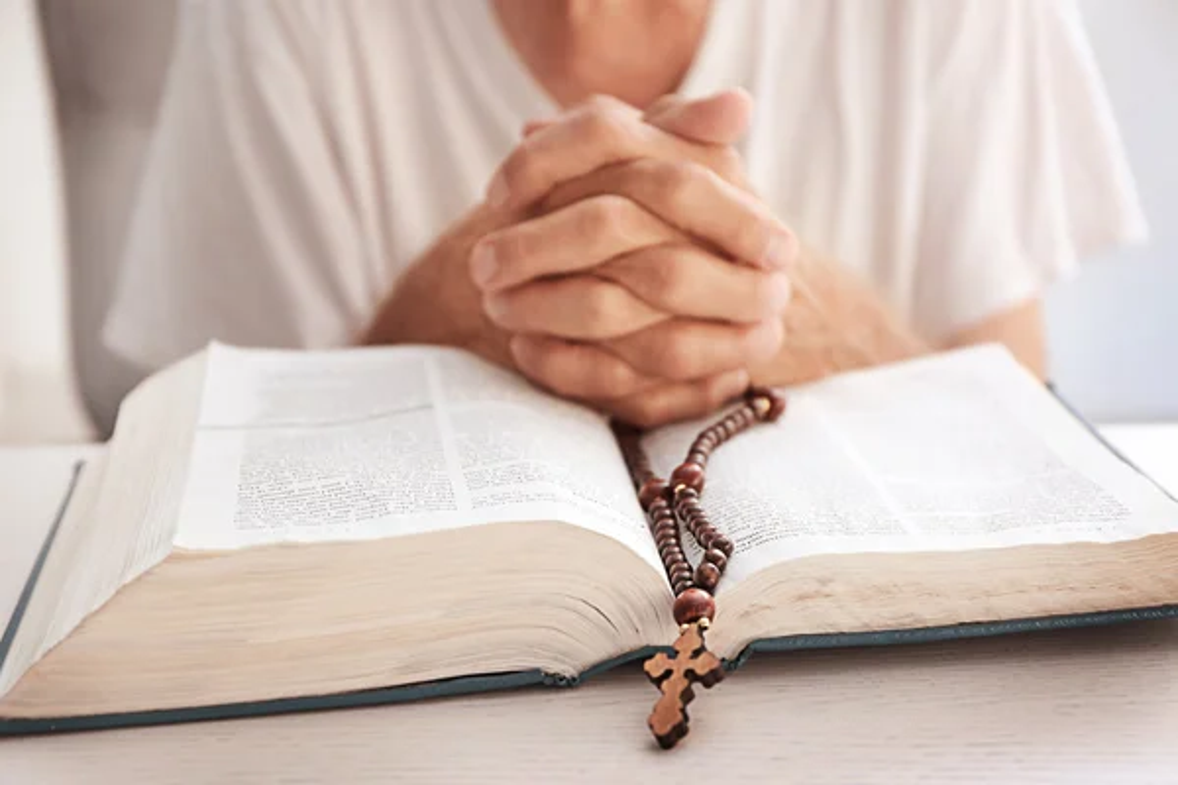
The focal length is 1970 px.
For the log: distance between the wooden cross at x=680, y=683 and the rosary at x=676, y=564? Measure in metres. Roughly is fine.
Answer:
0.05 m.
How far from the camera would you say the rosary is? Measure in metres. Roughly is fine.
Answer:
0.65 m.
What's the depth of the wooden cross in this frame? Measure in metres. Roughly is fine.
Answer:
0.62 m.
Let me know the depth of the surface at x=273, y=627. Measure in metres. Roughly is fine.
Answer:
0.62 m.
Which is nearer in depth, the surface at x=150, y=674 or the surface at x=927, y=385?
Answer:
The surface at x=150, y=674.
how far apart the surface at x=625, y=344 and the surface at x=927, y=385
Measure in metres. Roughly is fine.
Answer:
0.13 m.
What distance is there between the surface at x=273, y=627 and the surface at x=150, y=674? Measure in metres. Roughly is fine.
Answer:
0.04 m.
